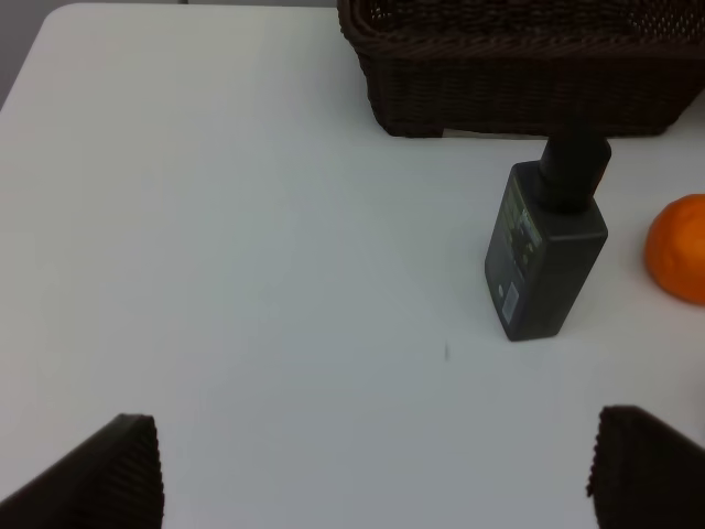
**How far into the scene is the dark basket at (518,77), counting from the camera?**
19.0 inches

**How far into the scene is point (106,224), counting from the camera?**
19.5 inches

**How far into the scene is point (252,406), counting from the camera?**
15.8 inches

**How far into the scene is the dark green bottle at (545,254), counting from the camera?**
14.2 inches

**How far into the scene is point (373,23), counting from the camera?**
23.7 inches

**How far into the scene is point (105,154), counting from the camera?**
21.4 inches

